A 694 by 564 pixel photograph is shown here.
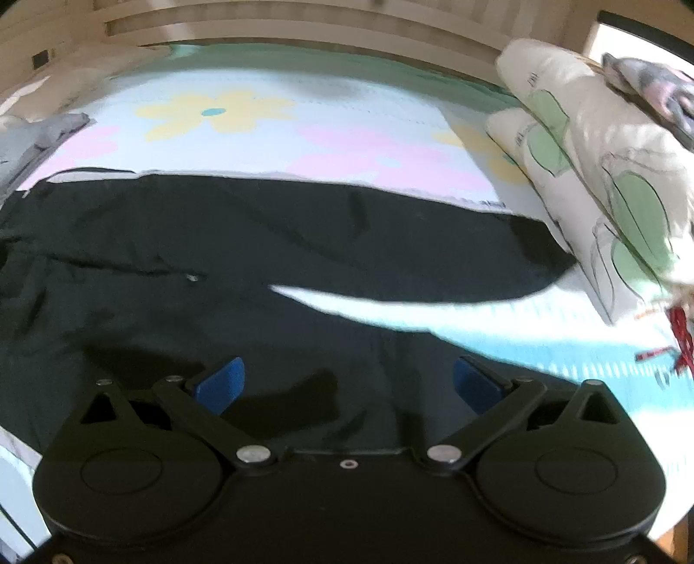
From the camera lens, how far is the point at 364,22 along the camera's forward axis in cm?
79.4

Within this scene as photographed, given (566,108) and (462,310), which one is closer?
(462,310)

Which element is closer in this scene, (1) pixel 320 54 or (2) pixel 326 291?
(2) pixel 326 291

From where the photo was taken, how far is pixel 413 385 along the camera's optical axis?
8.71 inches

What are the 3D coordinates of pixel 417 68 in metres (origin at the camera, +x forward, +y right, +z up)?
(0.906, 0.206, 0.752)

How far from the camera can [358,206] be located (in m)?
0.325

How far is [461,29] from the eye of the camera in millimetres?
777

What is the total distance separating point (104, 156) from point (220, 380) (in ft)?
1.557

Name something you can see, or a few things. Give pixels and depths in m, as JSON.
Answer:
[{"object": "flower blanket", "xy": [269, 129], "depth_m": 0.455}, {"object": "black pants", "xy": [216, 269], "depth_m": 0.239}, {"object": "leaf-print pillows", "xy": [598, 173], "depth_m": 0.296}]

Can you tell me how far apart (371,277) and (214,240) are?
138mm

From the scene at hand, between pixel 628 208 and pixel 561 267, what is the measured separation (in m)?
0.115

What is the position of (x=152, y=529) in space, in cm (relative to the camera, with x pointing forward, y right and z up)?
(3.3, -3.2, -3.8)

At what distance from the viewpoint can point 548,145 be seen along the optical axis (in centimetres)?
41.7

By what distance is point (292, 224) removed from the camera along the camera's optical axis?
0.935 feet

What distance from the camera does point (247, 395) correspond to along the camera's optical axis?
7.58 inches

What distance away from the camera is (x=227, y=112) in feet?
1.593

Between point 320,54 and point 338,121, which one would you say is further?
point 320,54

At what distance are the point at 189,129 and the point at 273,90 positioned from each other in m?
0.261
